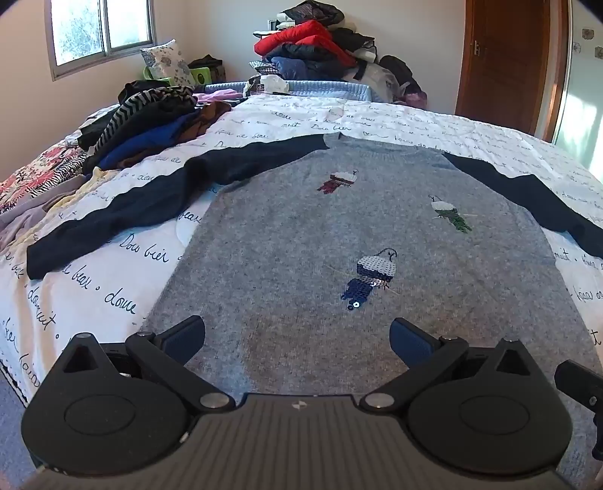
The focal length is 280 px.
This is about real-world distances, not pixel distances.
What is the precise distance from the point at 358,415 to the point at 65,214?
0.50m

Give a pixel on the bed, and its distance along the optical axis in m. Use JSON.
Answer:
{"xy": [433, 124], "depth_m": 0.572}

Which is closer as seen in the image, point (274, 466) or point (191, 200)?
point (274, 466)

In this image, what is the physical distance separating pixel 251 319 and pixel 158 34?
2.51 metres

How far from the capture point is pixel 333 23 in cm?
136.9

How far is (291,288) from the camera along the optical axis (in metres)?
0.23

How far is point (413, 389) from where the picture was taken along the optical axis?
0.209ft

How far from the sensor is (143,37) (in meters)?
1.42

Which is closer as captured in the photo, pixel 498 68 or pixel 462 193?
pixel 462 193

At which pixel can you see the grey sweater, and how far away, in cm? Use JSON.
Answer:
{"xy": [339, 245], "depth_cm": 27.0}

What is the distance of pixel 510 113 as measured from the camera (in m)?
1.47

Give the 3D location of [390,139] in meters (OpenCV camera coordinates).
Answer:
(0.168, -0.214, 0.475)

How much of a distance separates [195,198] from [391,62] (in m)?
2.01

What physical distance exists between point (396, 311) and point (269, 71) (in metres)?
1.72

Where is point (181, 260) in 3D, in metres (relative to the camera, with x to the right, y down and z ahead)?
(-0.117, 0.006, 0.257)

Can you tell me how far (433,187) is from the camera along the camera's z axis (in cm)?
34.8

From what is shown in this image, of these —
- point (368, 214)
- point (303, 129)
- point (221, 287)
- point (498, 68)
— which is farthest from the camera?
point (498, 68)

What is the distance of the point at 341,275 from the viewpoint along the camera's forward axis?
0.24 m

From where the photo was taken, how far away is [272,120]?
1.870 ft
